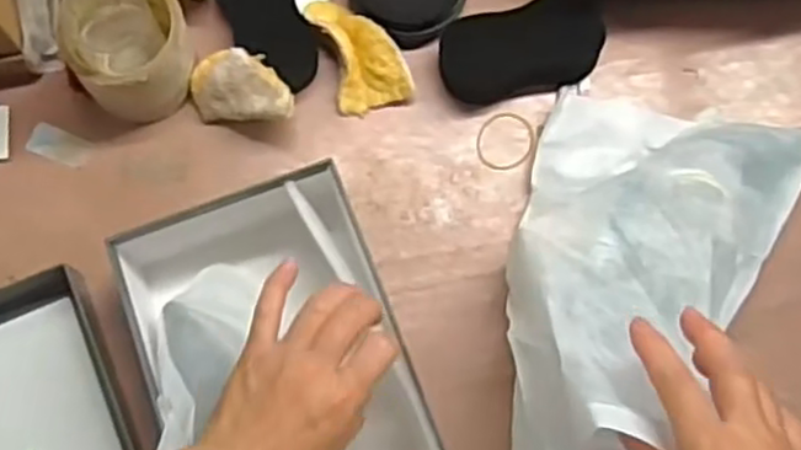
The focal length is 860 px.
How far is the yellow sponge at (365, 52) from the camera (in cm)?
66.7
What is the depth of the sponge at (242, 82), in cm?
64.8
